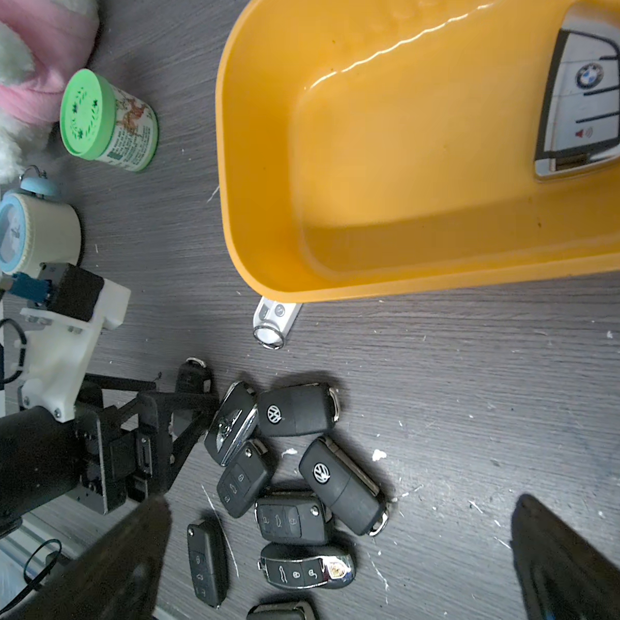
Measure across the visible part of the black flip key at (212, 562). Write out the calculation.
Real size ≈ 3.1 cm
Endpoints: (189, 564), (226, 562)
Size in the image = √((226 - 189)² + (564 - 562)²) = 37 px
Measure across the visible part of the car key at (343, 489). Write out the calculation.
Real size ≈ 3.4 cm
Endpoints: (327, 505), (362, 471)
Size in the image = √((362 - 327)² + (505 - 471)²) = 49 px
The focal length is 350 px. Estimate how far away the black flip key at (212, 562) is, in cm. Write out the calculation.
Distance from the camera = focal length · real size / size in the image = 350 · 3.1 / 37 = 29.3 cm
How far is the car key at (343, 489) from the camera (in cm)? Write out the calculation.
Distance from the camera = focal length · real size / size in the image = 350 · 3.4 / 49 = 24.3 cm
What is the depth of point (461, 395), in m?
0.213
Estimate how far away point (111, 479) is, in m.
0.218
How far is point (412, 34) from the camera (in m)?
0.205
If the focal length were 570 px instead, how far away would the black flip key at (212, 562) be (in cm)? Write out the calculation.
Distance from the camera = focal length · real size / size in the image = 570 · 3.1 / 37 = 47.8 cm
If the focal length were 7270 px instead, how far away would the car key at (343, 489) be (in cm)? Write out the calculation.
Distance from the camera = focal length · real size / size in the image = 7270 · 3.4 / 49 = 504.4 cm
